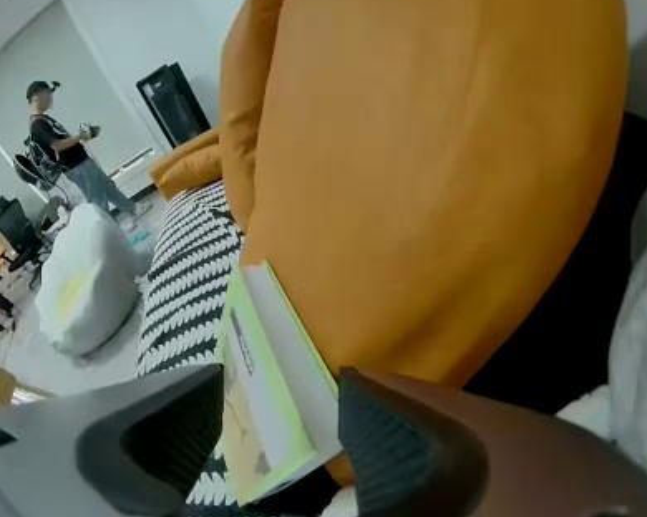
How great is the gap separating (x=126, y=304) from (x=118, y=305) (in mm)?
49

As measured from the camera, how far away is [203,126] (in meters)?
1.808

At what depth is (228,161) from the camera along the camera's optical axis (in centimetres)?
41.7

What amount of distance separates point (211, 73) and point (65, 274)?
87.74 inches

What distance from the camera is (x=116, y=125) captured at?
1894mm

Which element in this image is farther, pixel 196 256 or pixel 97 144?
pixel 97 144

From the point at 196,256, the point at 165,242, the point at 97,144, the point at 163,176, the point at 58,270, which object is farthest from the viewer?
the point at 97,144

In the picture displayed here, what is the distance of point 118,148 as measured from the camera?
205.7 centimetres

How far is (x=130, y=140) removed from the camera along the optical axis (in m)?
2.067

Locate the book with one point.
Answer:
[264, 357]

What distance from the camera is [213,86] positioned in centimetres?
205.0

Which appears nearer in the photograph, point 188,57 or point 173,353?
point 173,353

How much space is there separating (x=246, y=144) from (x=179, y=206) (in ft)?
2.024

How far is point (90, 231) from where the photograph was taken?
36.38 inches

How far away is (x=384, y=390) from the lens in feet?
0.270

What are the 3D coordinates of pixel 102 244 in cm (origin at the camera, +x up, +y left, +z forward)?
(5.9, 104.2, 90.6)

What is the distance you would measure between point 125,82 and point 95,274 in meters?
2.186

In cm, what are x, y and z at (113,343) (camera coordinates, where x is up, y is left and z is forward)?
(-45.3, 104.1, 96.4)

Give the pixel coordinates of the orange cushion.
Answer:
(447, 130)
